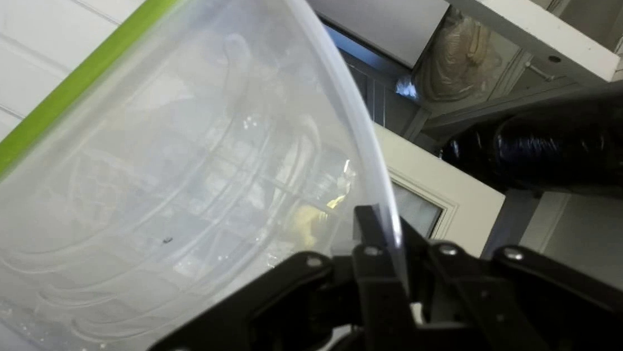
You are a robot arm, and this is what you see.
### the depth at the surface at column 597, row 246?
154 centimeters

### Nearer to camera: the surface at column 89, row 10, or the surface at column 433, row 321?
The surface at column 433, row 321

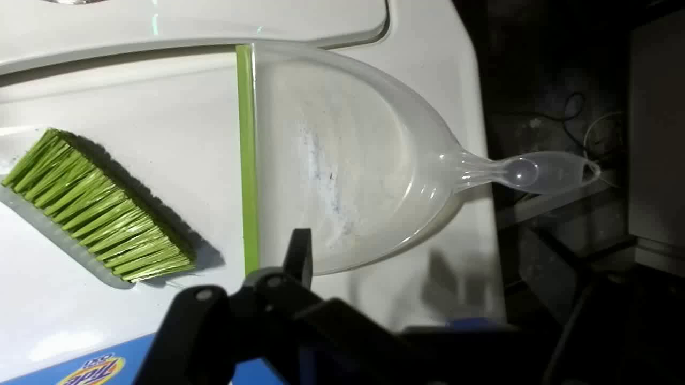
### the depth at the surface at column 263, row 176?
36 centimeters

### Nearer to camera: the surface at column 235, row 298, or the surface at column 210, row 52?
The surface at column 235, row 298

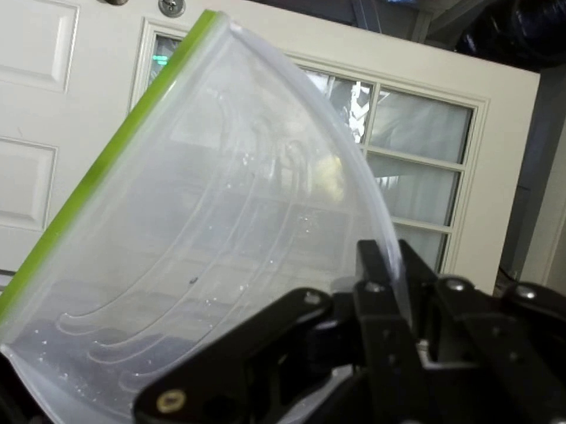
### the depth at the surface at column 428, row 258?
132 centimeters

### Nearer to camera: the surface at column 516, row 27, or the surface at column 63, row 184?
The surface at column 63, row 184

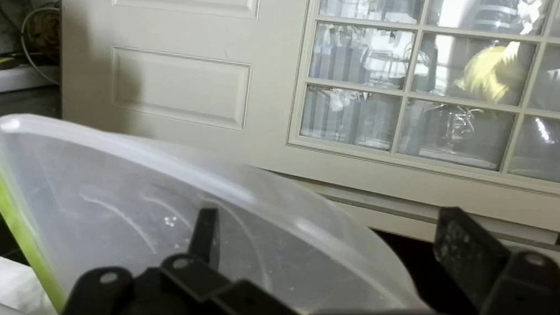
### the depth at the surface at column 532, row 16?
114 centimeters

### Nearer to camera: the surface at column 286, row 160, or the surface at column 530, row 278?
The surface at column 530, row 278

